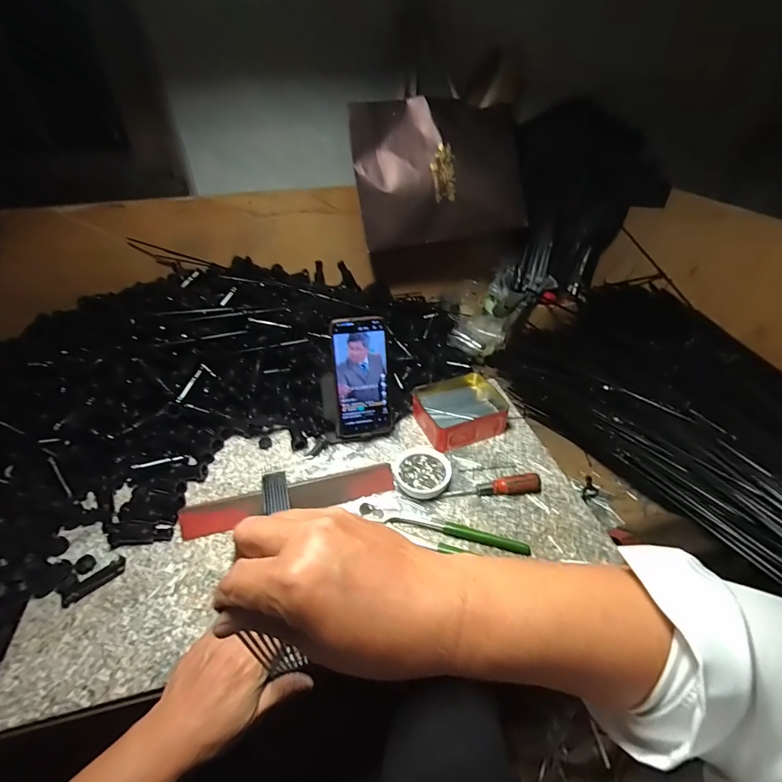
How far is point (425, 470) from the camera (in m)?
0.522
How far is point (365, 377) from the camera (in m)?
0.557
